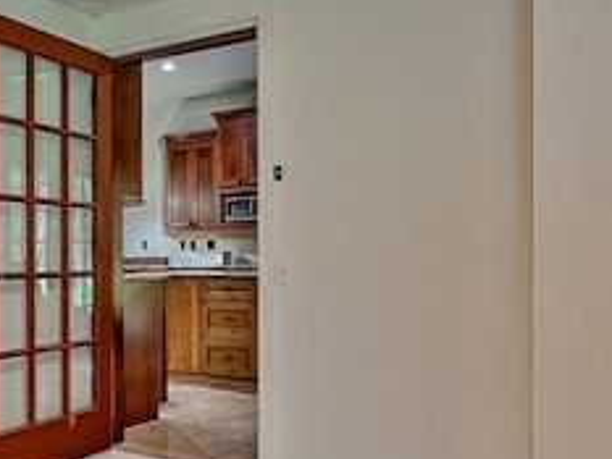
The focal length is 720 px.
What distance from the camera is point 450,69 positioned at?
2619 millimetres

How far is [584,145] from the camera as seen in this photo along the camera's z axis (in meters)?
2.31

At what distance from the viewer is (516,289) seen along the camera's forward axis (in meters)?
2.50

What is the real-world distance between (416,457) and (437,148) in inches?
42.6

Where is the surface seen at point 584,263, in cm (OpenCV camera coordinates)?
(78, 10, 229)

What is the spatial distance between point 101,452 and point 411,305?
5.23 feet

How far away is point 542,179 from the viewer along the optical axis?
7.70 ft

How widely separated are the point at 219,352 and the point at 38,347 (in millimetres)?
3007

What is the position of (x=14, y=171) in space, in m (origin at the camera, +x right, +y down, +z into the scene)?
(-1.20, -0.24, 2.79)

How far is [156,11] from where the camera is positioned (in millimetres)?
3199

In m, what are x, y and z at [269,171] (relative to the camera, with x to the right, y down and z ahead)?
(-0.17, -0.23, 2.90)

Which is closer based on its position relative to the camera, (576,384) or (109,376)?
(576,384)

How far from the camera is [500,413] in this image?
2497 millimetres

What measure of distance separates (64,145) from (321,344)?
4.60 feet

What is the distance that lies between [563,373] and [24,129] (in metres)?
2.16

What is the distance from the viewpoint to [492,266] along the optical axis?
253 cm

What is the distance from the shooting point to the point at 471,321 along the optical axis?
256cm

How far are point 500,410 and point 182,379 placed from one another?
3805 millimetres

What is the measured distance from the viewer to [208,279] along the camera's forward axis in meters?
5.79
